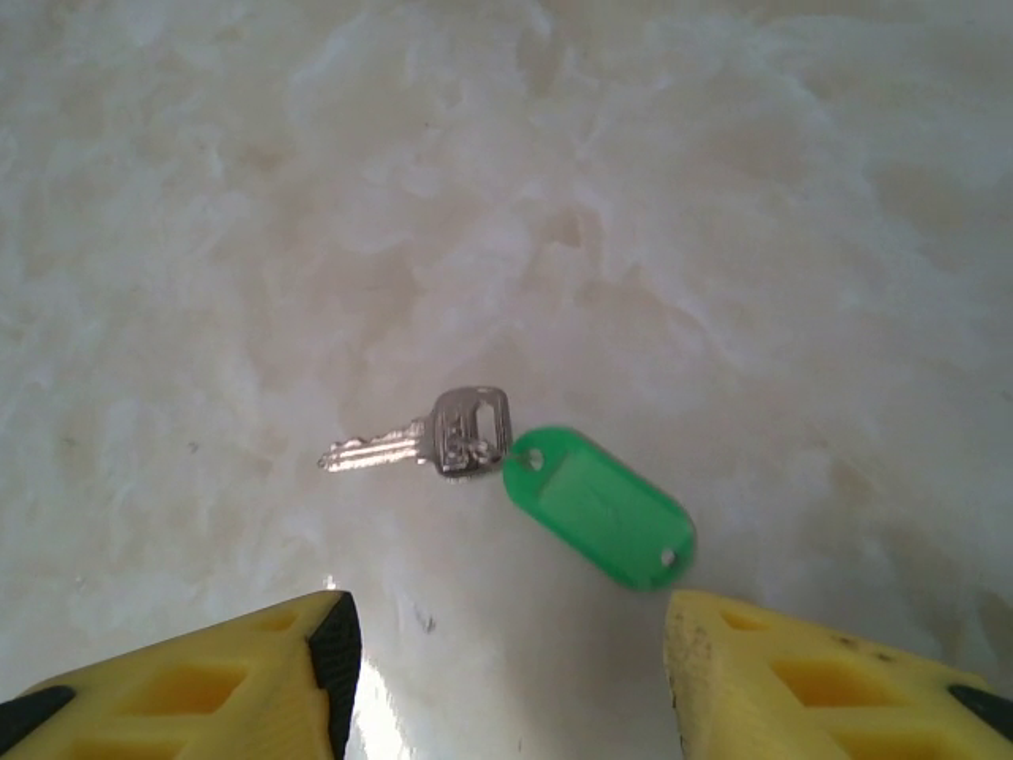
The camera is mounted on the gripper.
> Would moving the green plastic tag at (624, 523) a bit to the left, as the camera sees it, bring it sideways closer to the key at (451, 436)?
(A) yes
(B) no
A
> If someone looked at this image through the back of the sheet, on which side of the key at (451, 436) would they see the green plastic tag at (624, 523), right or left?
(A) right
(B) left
B
